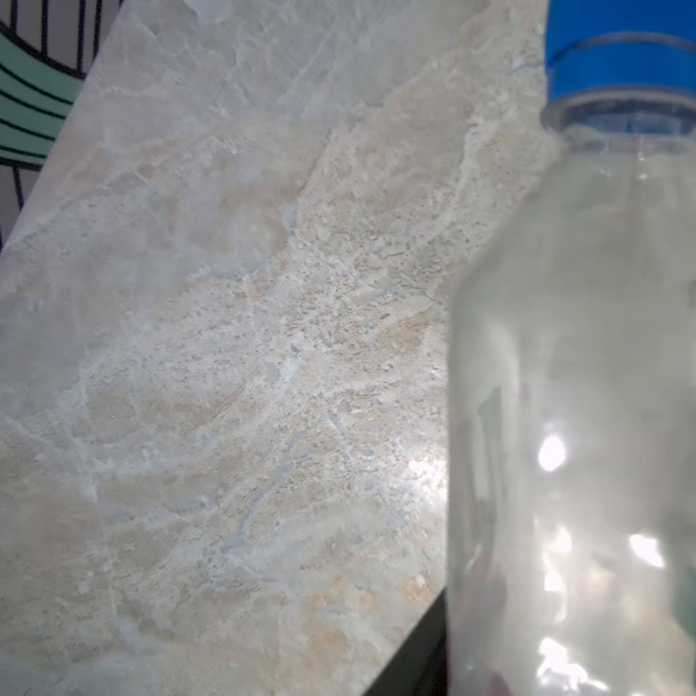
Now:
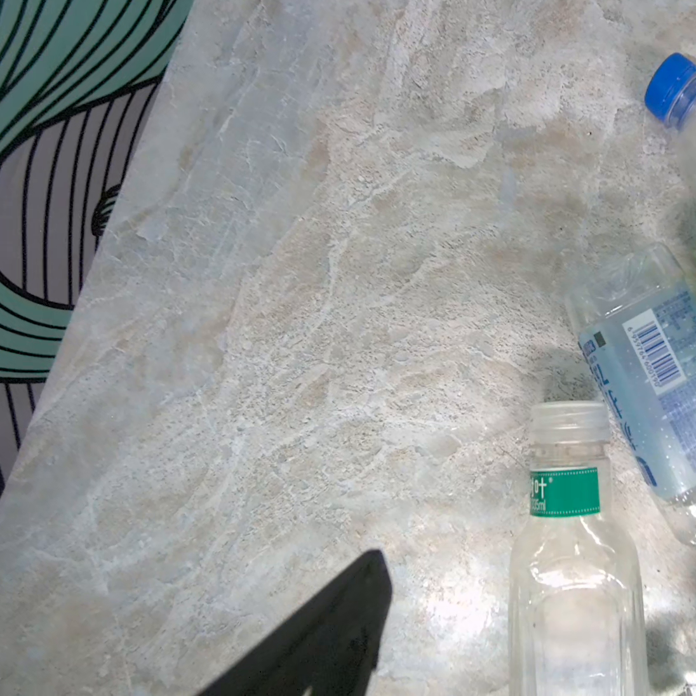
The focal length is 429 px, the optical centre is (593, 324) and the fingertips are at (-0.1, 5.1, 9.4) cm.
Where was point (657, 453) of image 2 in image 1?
out of view
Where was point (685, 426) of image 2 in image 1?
out of view
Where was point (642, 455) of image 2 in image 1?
out of view
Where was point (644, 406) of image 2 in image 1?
out of view
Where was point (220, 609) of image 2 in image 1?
[236, 564]
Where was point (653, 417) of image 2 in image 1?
out of view
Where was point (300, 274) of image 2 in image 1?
[418, 153]
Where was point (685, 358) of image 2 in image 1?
out of view
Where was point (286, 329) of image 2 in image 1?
[383, 230]
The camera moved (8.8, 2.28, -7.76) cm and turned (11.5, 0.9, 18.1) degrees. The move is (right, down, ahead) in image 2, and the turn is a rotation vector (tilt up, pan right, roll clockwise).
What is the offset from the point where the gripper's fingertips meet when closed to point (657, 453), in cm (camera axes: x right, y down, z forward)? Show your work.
In image 1: out of view, so can't triangulate
Depth by eye ≈ 18.4 cm
Right of the camera ≈ 2.7 cm
Down from the camera ≈ 5.2 cm
From the fingertips = (right, down, depth) - fingertips = (2.7, 5.2, 18.4) - (-0.1, 5.1, 9.4) = (2.8, 0.1, 9.0) cm
Would the fingertips close on that exact spot? no
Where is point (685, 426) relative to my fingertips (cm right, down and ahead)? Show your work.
In image 1: out of view, so can't triangulate
Depth by eye ≈ 18.2 cm
Right of the camera ≈ 3.9 cm
Down from the camera ≈ 4.0 cm
From the fingertips = (right, down, depth) - fingertips = (3.9, 4.0, 18.2) - (-0.1, 5.1, 9.4) = (4.0, -1.1, 8.8) cm
Would the fingertips close on that exact spot? no
